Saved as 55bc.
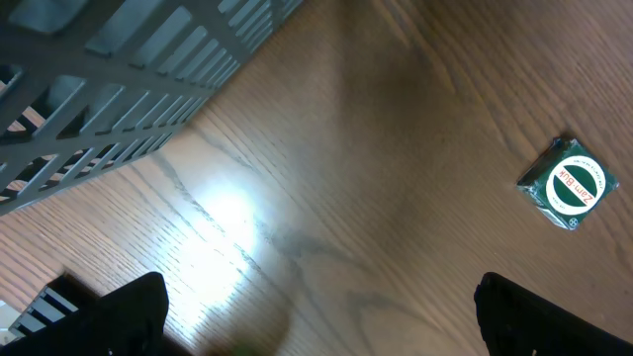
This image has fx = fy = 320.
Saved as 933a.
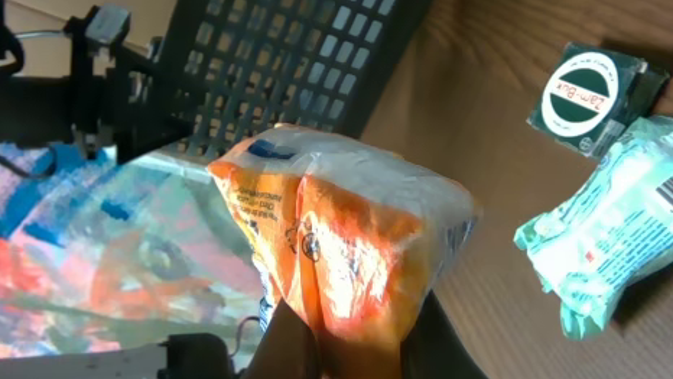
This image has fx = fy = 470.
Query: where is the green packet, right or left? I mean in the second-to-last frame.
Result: right
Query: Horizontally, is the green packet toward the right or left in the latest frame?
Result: right
